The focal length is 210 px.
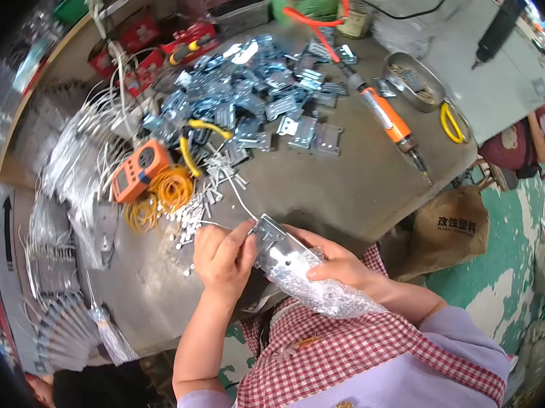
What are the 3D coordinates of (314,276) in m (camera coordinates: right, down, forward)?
(0.051, 0.090, 0.242)

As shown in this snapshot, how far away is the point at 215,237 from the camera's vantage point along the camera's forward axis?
0.23 metres

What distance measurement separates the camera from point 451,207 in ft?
2.72

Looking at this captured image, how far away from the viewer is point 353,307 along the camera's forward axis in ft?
0.75

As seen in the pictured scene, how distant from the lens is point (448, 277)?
2.979 feet

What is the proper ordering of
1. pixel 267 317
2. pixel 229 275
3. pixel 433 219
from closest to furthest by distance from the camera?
1. pixel 229 275
2. pixel 267 317
3. pixel 433 219

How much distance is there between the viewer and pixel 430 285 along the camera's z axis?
36.61 inches

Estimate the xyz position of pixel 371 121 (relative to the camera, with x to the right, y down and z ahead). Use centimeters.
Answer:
(18.9, -15.9, 34.6)

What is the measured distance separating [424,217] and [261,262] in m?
1.06

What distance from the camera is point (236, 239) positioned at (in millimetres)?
221

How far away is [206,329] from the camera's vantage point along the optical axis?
243 mm

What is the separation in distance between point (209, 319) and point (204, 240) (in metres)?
0.11

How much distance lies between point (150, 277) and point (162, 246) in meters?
0.07

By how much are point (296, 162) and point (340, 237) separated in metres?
0.15

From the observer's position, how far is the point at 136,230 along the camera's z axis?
1.141 feet

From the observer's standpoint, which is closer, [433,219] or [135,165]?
[135,165]

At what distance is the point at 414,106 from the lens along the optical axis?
1.087 feet

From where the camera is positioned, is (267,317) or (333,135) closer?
(333,135)

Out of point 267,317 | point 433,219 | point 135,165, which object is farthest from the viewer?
point 433,219

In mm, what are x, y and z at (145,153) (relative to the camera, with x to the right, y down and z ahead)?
(-227, -89, 316)

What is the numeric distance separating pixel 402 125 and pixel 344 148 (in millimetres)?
124

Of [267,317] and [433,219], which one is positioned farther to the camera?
[433,219]

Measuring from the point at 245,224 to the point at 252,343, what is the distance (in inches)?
13.31
